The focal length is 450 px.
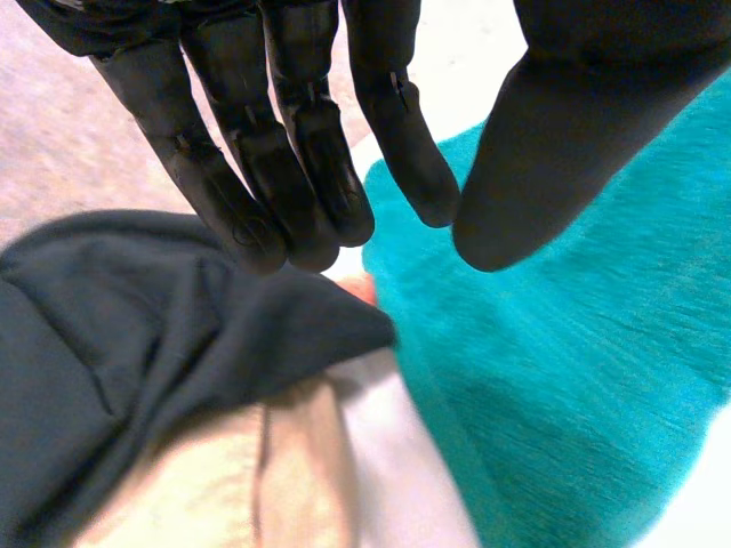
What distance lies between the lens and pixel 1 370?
210mm

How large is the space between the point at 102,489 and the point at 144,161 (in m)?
0.51

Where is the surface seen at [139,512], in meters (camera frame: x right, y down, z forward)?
(-0.090, 0.093, 0.177)

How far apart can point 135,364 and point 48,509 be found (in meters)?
0.07

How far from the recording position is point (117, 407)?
0.671 feet

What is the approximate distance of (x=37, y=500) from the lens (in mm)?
176

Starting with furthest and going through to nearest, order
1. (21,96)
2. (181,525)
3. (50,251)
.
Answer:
(21,96)
(50,251)
(181,525)

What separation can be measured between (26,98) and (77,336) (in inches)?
17.66

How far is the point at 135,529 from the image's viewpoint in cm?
17.2

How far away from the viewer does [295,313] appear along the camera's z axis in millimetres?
232

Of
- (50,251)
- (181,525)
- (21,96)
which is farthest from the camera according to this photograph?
(21,96)

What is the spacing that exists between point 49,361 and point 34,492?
0.206 ft

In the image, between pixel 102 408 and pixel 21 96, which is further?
pixel 21 96

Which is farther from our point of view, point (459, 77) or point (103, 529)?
point (459, 77)

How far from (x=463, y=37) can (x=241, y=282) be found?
0.71 metres

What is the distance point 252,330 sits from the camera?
220mm

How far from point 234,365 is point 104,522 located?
0.08 meters

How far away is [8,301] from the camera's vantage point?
0.775ft

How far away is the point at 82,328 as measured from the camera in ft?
0.76

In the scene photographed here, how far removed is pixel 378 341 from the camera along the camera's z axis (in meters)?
0.25

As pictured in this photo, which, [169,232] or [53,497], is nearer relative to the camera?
[53,497]

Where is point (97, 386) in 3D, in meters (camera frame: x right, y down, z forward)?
(-0.127, 0.051, 0.210)

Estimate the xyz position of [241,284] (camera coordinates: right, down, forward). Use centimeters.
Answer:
(-6.6, 0.4, 23.7)
